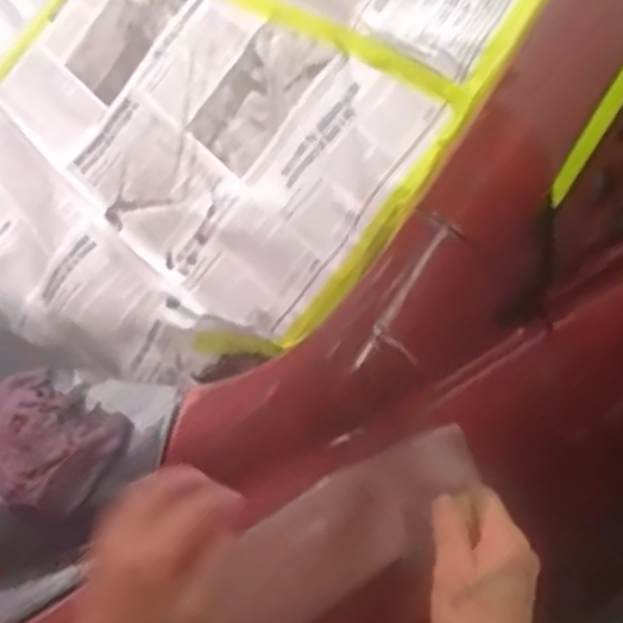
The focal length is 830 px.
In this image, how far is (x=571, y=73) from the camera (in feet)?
2.078

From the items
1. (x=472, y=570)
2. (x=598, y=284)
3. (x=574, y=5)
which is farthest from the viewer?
(x=598, y=284)

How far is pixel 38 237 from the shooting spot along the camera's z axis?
0.811 m

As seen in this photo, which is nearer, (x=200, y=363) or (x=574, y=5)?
(x=574, y=5)

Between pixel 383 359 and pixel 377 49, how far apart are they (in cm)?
24.5

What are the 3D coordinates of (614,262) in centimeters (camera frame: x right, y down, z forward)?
(26.0, -4.2, 70.0)

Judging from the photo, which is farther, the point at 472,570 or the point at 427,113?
the point at 427,113

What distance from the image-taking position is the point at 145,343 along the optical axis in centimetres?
72.3

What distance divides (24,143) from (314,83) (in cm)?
31.5

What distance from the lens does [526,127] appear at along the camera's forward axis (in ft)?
2.070

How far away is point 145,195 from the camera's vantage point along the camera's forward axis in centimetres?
75.6

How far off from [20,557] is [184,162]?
34.9 cm

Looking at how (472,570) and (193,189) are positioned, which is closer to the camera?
(472,570)

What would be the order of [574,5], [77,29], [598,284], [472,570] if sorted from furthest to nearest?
1. [77,29]
2. [598,284]
3. [574,5]
4. [472,570]

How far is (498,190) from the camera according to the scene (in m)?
0.635

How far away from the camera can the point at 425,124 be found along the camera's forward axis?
65.5 centimetres

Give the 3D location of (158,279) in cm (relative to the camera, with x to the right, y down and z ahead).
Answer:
(-12.6, -2.4, 72.5)

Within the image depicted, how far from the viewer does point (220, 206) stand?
28.26 inches

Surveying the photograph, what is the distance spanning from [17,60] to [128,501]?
0.536m

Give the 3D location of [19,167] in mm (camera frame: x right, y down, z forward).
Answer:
(-272, -132, 849)

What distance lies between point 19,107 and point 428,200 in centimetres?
45.1

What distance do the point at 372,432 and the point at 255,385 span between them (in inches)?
3.90

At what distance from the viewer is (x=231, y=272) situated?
70.5 cm
